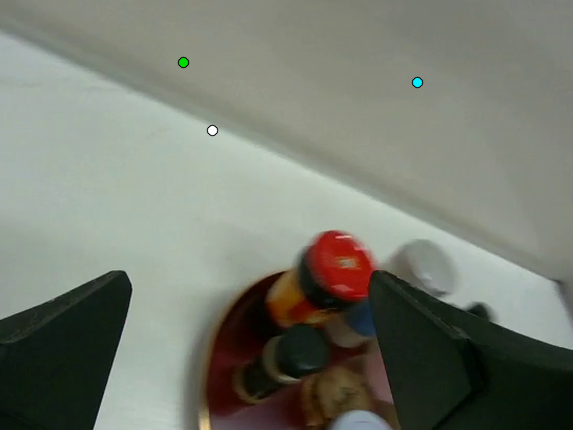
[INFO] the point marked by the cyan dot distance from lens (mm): 556
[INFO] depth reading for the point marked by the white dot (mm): 580
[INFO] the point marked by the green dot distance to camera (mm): 557
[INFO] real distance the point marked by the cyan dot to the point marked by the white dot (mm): 283
